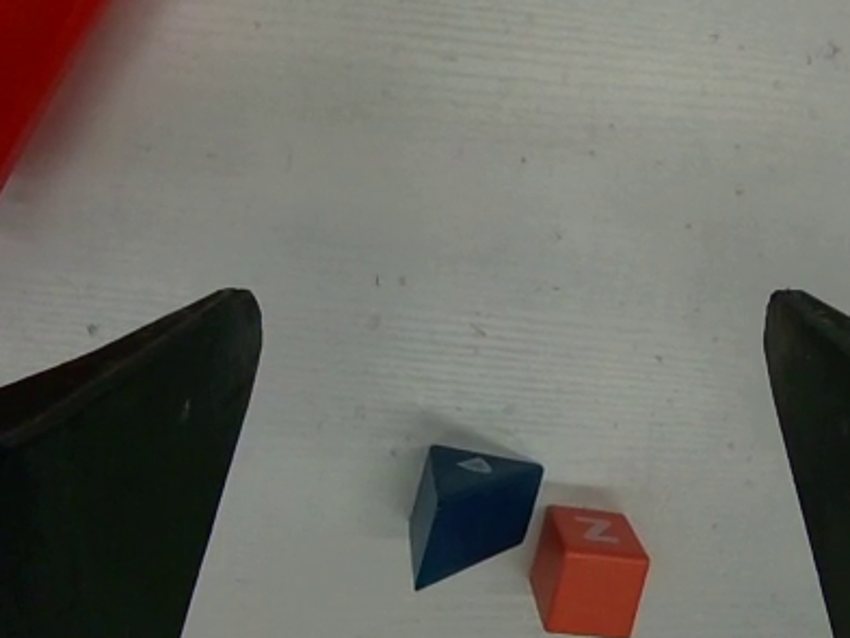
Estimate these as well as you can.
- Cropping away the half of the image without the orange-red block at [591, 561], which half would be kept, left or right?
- Right
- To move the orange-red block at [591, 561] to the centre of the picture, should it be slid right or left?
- Left
